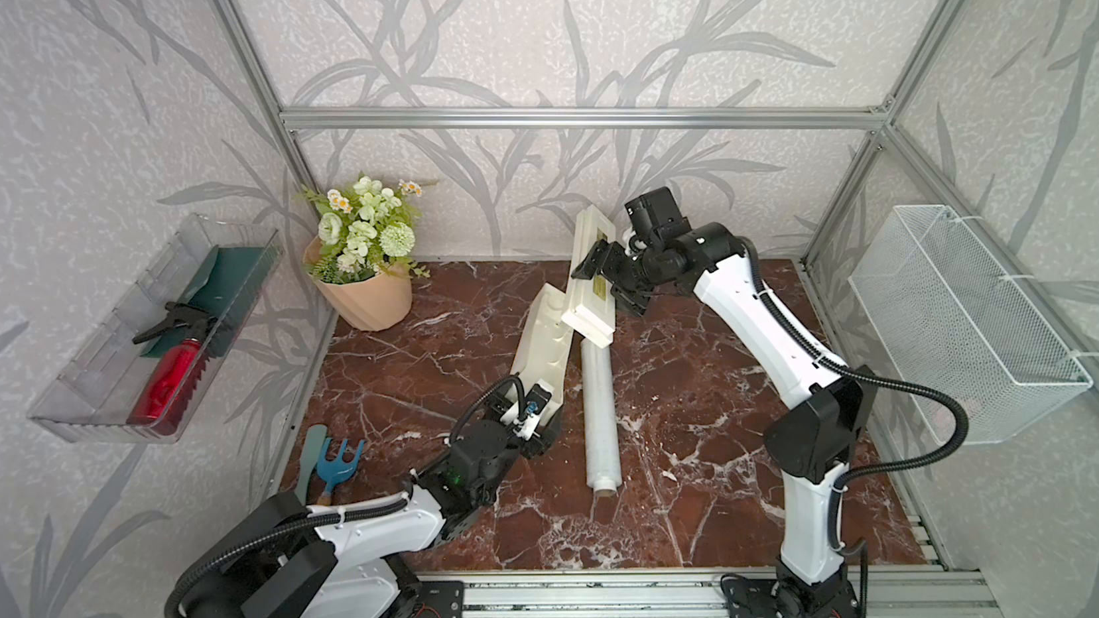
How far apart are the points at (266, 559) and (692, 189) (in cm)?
101.9
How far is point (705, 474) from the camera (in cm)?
89.2
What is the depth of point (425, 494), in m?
0.62
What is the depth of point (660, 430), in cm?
94.5
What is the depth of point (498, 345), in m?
1.07
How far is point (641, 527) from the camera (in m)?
0.83
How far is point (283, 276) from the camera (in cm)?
101.8
